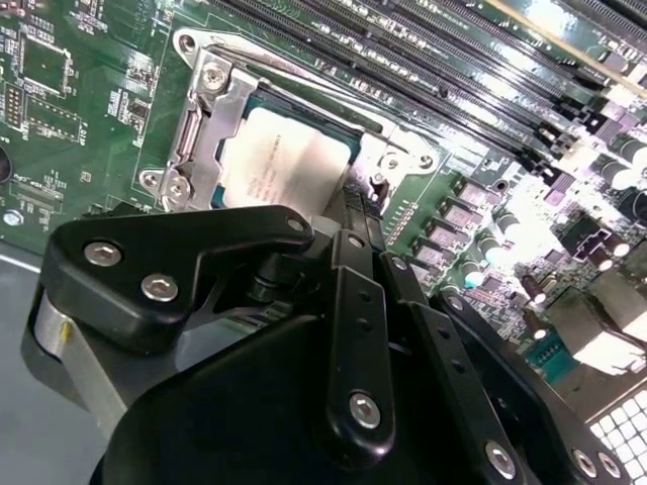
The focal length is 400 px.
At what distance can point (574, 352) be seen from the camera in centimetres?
16.3

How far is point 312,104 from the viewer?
0.142 metres

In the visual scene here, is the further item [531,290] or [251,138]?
[531,290]

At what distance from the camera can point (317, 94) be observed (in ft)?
0.460

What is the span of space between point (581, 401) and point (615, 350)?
1.39 inches

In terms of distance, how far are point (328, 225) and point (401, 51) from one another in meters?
0.062

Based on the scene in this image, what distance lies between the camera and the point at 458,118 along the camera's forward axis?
5.58 inches

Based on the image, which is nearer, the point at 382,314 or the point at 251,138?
the point at 382,314

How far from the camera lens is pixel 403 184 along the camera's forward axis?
0.518 ft

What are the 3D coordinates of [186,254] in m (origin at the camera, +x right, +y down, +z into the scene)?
(-0.028, 0.003, 0.082)

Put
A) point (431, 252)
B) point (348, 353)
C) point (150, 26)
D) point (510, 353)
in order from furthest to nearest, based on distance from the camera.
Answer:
point (431, 252)
point (150, 26)
point (510, 353)
point (348, 353)

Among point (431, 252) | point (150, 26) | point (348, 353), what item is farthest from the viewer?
point (431, 252)

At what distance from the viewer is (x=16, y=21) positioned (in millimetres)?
134

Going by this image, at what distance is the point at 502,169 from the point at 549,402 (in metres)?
0.091

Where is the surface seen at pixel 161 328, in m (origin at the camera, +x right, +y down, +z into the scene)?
(-0.027, 0.015, 0.067)

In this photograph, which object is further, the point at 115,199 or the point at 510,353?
the point at 115,199

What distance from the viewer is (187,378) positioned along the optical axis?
2.44 inches

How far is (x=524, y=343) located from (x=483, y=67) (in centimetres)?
13.6

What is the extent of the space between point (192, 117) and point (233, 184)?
0.028 m

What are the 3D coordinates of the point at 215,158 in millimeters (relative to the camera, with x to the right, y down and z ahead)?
(-39, -31, 149)

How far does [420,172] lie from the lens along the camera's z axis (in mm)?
153

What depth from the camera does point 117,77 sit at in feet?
0.466

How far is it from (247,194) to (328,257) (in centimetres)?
5.8
